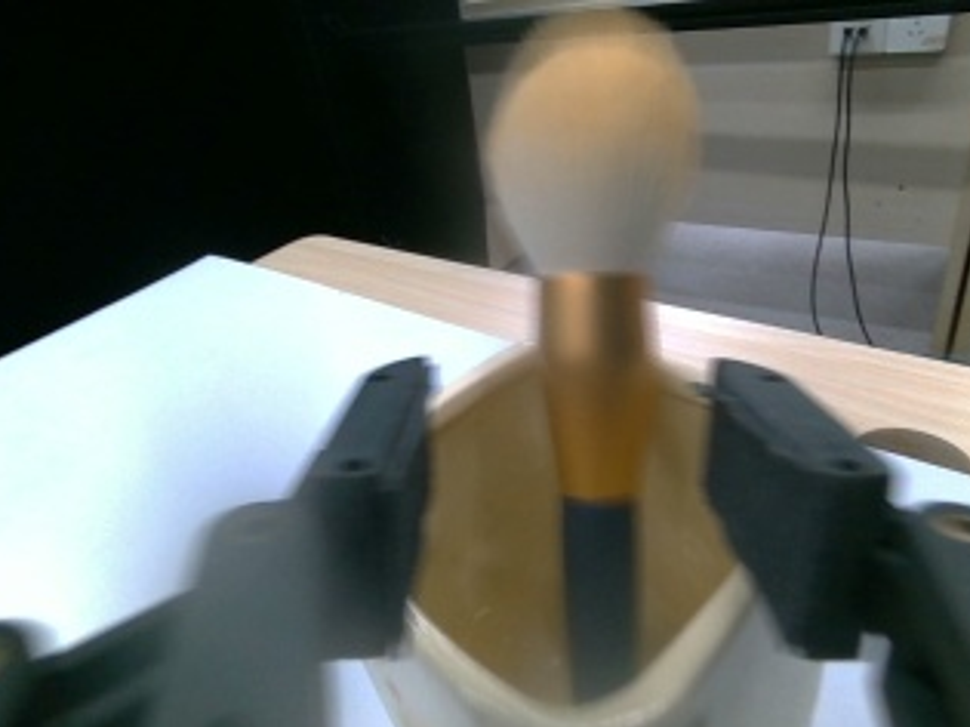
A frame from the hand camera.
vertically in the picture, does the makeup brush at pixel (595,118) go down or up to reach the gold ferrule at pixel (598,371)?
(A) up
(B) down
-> B
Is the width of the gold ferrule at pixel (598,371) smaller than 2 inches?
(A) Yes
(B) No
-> A
